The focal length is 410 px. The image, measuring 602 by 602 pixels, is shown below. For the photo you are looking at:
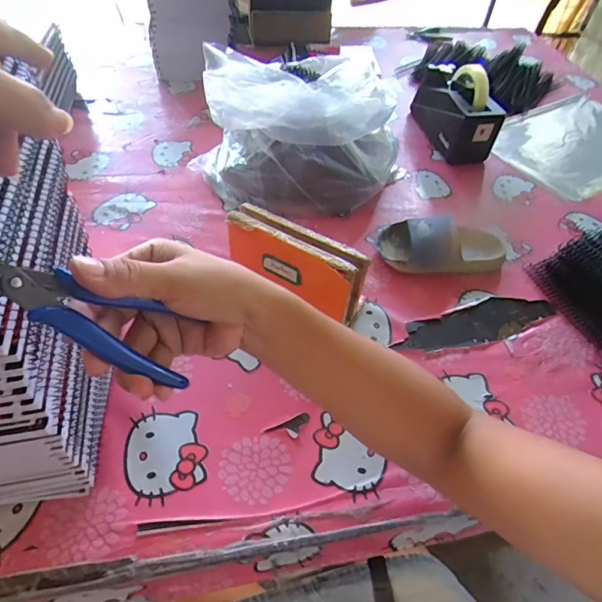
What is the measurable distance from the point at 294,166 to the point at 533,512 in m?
0.47

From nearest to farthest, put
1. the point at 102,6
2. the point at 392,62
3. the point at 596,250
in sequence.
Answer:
the point at 596,250 < the point at 392,62 < the point at 102,6

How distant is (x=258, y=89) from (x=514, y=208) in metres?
0.45

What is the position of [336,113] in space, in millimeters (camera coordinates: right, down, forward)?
(43, -224, 495)

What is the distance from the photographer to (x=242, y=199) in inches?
24.69

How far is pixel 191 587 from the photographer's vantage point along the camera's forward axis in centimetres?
38.2

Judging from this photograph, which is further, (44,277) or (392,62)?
(392,62)

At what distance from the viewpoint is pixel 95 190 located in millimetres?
638

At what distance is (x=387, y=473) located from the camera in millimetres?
395

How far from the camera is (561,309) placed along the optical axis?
0.54 metres

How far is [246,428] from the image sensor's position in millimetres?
418

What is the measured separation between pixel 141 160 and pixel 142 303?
1.796 feet

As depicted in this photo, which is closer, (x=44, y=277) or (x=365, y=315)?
(x=44, y=277)

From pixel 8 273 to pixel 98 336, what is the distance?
2.00 inches

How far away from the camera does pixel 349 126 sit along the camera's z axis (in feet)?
1.71

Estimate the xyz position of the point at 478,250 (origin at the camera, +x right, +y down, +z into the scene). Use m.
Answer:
(0.246, -0.070, 0.574)

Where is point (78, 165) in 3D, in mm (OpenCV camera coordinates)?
(-360, -219, 671)

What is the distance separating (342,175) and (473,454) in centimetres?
41.8

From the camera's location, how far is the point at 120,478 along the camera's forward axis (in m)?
0.38

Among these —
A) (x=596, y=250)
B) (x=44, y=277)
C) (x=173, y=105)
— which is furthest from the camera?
(x=173, y=105)

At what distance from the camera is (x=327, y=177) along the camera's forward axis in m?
0.59

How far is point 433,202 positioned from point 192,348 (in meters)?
0.54

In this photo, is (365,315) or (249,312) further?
(365,315)
